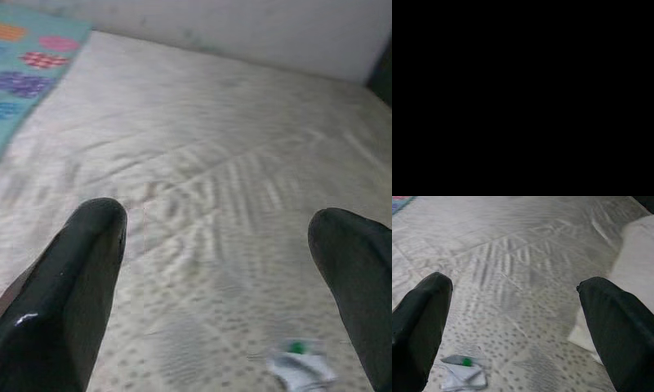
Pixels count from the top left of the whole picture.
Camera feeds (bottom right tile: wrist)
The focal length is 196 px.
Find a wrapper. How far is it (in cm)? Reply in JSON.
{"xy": [463, 374], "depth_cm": 37.9}
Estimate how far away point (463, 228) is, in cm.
81.5
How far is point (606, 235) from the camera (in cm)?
81.6
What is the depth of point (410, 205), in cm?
95.2
